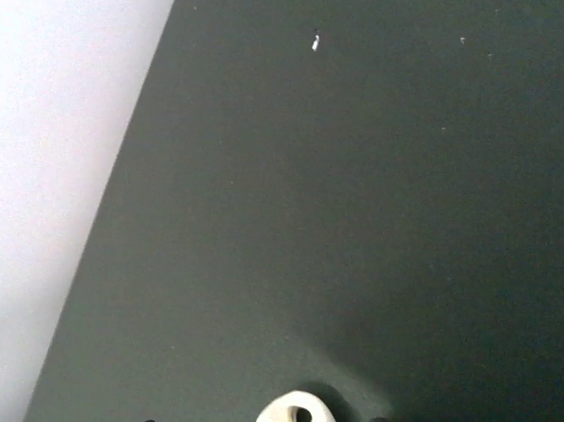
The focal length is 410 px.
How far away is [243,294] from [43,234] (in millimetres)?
271

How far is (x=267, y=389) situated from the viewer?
14.0cm

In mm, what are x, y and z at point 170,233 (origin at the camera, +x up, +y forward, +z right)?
(-12, 221, -61)

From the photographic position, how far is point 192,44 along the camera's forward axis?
26.8cm

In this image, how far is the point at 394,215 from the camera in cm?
12.3

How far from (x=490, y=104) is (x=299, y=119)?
0.074m

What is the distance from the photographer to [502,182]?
104mm

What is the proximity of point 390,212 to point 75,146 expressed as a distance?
0.316m

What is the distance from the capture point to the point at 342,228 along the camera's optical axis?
13.6cm

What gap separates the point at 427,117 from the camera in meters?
0.124

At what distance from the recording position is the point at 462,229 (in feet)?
0.353

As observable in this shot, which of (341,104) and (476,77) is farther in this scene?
(341,104)

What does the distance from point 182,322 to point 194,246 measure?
37 mm

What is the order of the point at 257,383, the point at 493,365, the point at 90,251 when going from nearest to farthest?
1. the point at 493,365
2. the point at 257,383
3. the point at 90,251

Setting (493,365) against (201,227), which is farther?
(201,227)

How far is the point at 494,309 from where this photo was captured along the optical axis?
0.097 metres

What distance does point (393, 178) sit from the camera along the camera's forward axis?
127 mm

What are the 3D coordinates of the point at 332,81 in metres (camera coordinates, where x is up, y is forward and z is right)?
(0.050, 0.159, 0.019)

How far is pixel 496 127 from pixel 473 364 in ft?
0.195

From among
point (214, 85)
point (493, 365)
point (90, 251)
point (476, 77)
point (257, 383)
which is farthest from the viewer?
point (90, 251)

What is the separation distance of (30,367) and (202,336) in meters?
0.280

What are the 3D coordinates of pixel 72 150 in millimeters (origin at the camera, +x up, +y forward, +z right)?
(53, 349, -185)
